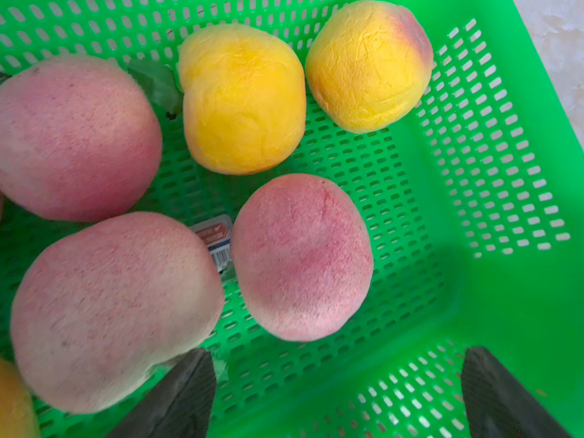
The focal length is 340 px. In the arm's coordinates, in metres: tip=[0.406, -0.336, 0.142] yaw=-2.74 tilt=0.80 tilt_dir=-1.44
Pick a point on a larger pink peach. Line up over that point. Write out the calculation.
Larger pink peach: at (66, 138)
Going straight down, the gripper lands at: (294, 338)
Offset right in the image ≈ -0.097 m
Offset up in the image ≈ 0.075 m
Image right, in the arm's axes = (cos(yaw), sin(yaw)) = (cos(-2.74), sin(-2.74)) = (-0.920, -0.391)
Image up, in the arm's axes = (-sin(yaw), cos(yaw)) = (0.391, -0.920)
Move = offset right × image right + offset up × image up = -0.097 × (-0.920, -0.391) + 0.075 × (0.391, -0.920) = (0.119, -0.031) m
New position = tip + move = (0.406, -0.336) + (0.119, -0.031) = (0.525, -0.367) m
Length of the move = √(0.119² + (-0.031)²) = 0.123 m
Lined up before moving (within 0.02 m)? 0.123 ≥ 0.02, so no
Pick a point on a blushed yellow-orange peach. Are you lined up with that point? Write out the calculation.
Blushed yellow-orange peach: at (368, 61)
Going straight down, the gripper lands at: (294, 338)
Offset right in the image ≈ 0.033 m
Offset up in the image ≈ 0.131 m
Image right, in the arm's axes = (cos(yaw), sin(yaw)) = (cos(-2.74), sin(-2.74)) = (-0.920, -0.391)
Image up, in the arm's axes = (-sin(yaw), cos(yaw)) = (0.391, -0.920)
Move = offset right × image right + offset up × image up = 0.033 × (-0.920, -0.391) + 0.131 × (0.391, -0.920) = (0.021, -0.133) m
New position = tip + move = (0.406, -0.336) + (0.021, -0.133) = (0.427, -0.469) m
Length of the move = √(0.021² + (-0.133)²) = 0.135 m
Lined up (within 0.02 m)? 0.135 ≥ 0.02, so no
